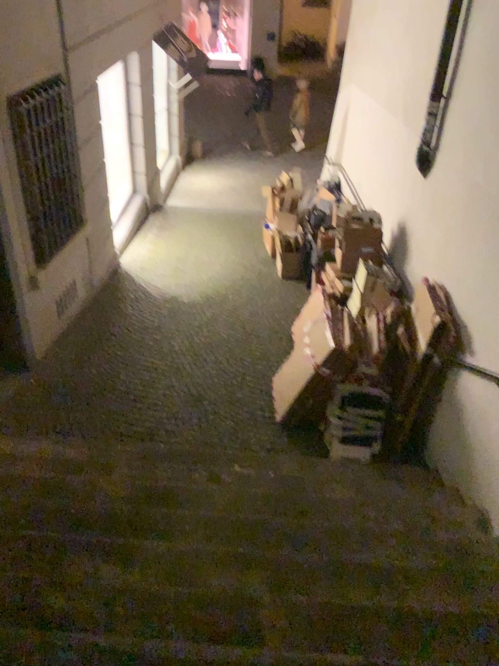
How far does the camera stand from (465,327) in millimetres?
3719

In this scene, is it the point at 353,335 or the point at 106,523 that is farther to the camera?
the point at 353,335

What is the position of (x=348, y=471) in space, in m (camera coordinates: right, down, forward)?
(0.72, 1.05, 4.01)

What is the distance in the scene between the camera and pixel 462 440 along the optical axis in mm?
3596

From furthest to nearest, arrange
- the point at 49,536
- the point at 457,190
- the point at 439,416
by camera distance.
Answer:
the point at 439,416, the point at 457,190, the point at 49,536

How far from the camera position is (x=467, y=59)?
372 cm

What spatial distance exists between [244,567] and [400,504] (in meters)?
1.30

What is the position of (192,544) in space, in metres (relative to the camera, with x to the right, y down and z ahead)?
(-0.28, 1.08, 2.74)

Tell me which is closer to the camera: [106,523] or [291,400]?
[106,523]

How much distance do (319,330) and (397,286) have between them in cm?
83

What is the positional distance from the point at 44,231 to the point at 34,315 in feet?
2.33

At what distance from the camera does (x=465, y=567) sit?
8.82ft

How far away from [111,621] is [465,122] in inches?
141

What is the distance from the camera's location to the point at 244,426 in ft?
14.9

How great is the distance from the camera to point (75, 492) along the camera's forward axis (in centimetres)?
320

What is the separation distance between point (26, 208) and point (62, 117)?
0.87m

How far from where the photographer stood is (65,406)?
4.64m

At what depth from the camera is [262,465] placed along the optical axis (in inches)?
155

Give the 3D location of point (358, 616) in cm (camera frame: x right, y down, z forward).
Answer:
(45, 119, 226)

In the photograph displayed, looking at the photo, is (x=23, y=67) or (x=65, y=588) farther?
(x=23, y=67)

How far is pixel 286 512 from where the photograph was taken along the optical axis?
125 inches

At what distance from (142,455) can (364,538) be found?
1.69 metres

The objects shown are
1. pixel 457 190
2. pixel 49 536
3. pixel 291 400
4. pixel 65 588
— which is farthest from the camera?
pixel 291 400
